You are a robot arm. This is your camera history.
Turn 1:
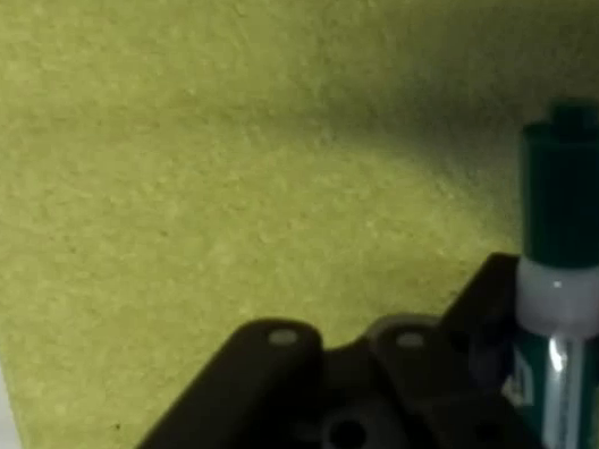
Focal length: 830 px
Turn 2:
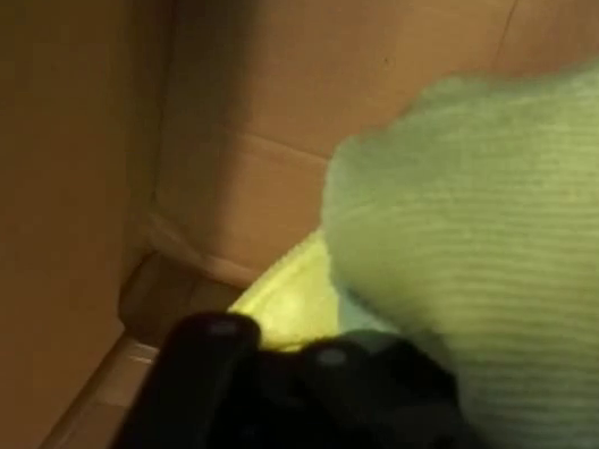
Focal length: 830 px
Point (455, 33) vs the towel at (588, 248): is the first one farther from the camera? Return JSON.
{"estimate": true}
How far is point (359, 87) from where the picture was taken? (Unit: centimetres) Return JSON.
{"estimate_cm": 43.7}
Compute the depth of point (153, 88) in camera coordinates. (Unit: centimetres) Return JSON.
{"estimate_cm": 42.2}
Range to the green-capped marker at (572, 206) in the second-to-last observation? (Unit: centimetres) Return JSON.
{"estimate_cm": 13.7}
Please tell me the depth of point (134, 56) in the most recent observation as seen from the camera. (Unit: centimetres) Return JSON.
{"estimate_cm": 37.3}
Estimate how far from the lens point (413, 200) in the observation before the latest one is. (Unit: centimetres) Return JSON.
{"estimate_cm": 19.5}
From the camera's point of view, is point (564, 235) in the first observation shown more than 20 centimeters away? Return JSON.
{"estimate": false}
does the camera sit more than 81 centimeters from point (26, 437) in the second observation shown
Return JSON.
{"estimate": false}
